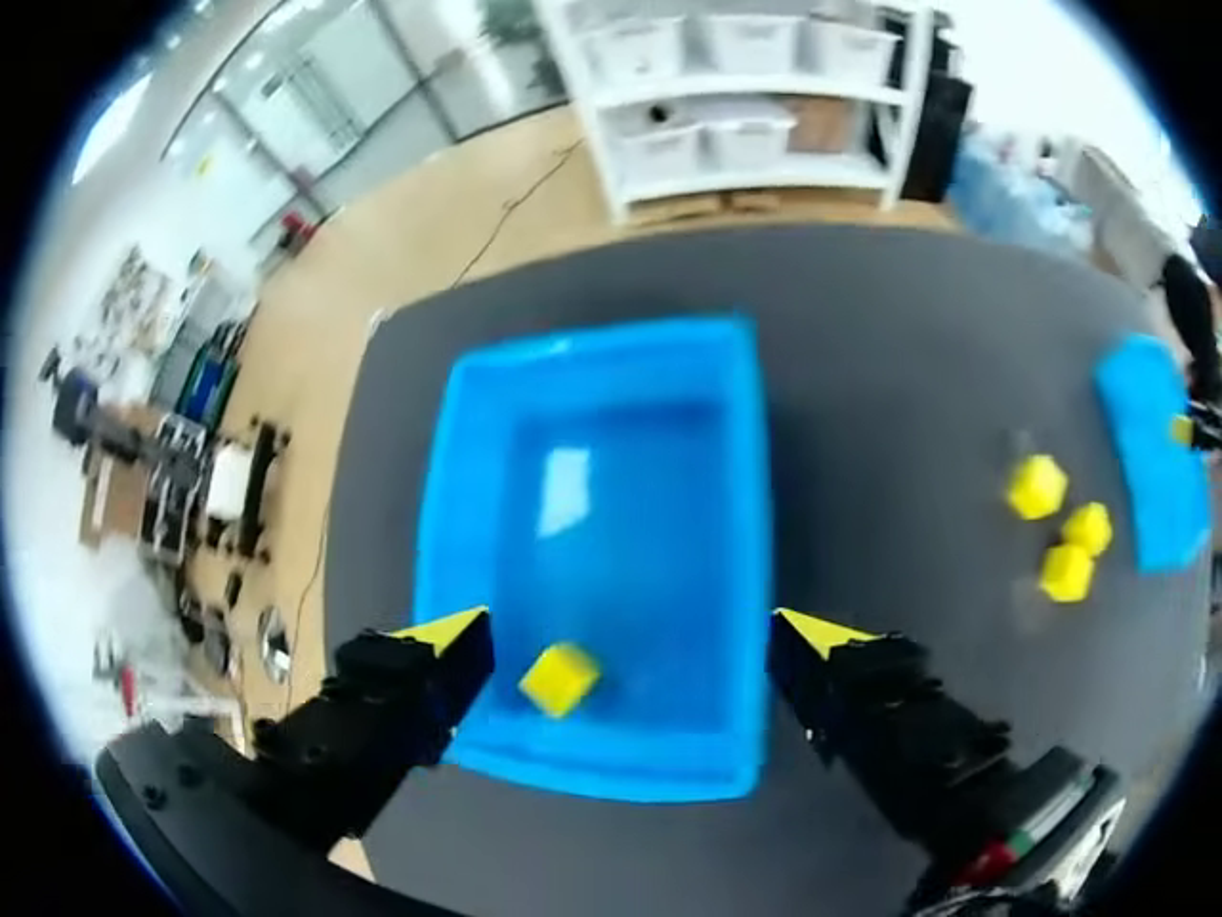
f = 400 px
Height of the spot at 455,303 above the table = 0.000 metres
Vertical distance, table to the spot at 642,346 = 0.065 metres
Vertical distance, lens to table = 0.238 metres
